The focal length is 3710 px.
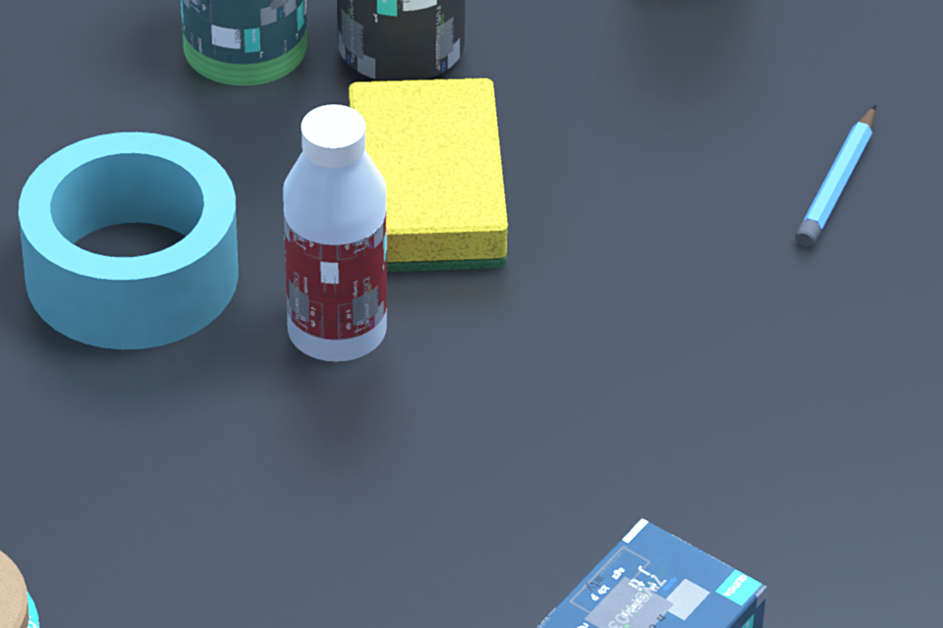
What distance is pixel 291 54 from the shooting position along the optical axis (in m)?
1.97

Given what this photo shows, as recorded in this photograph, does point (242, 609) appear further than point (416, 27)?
No

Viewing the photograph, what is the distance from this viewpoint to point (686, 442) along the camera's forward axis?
1.79 meters

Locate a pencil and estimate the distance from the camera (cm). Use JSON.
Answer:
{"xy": [835, 181], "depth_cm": 190.5}

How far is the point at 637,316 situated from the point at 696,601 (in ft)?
1.33

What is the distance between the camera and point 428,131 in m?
1.90

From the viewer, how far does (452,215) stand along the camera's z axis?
6.087 feet

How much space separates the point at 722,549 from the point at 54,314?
0.35 m

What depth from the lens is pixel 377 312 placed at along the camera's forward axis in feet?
5.95

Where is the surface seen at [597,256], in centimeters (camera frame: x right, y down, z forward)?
(6.4, -2.9, 187.8)

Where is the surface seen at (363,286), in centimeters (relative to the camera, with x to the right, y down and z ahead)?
(-5.2, -1.4, 179.2)

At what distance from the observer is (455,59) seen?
1.97 metres

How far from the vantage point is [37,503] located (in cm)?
175.3

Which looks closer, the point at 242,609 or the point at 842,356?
the point at 242,609

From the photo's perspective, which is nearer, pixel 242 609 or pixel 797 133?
pixel 242 609

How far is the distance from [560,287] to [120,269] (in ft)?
0.74

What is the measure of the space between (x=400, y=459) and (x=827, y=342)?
0.23 metres

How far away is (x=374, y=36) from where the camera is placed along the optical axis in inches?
76.49
